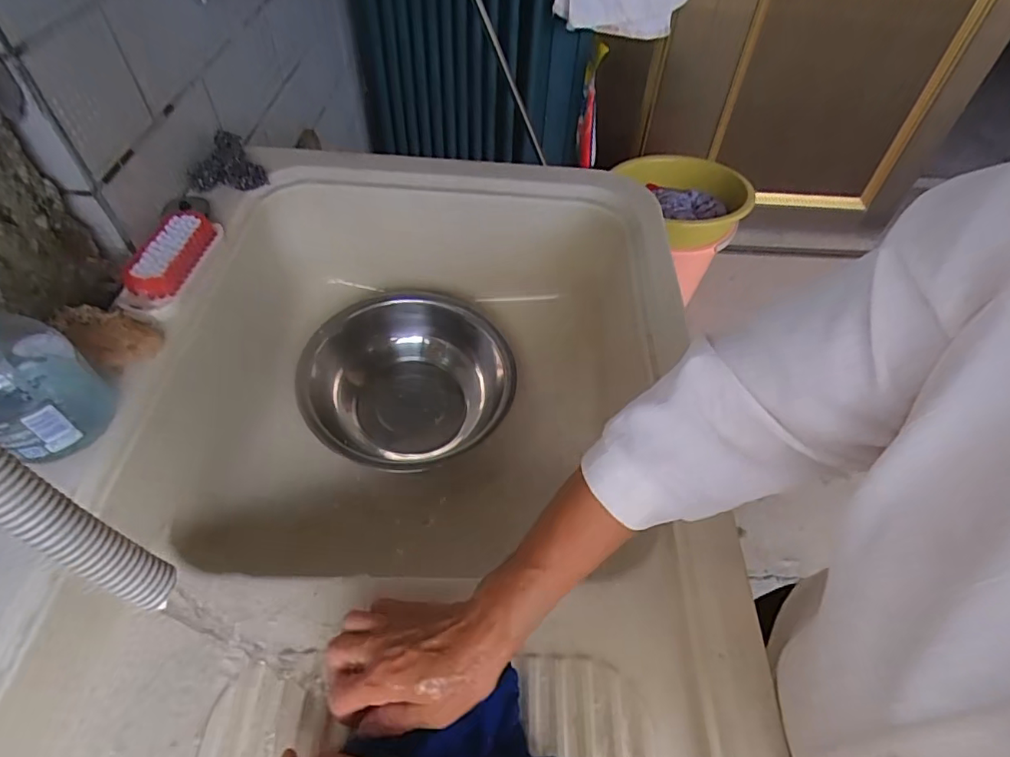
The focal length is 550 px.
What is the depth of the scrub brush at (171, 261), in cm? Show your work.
Edge pixels: (201, 213), (139, 297)
Real size across the line of sight ≈ 10.8 cm
Size in pixels = √((201 - 139)² + (297 - 213)²) = 104 px
Depth = focal length × real size / size in pixels = 550 × 10.8 / 104 = 57.1 cm
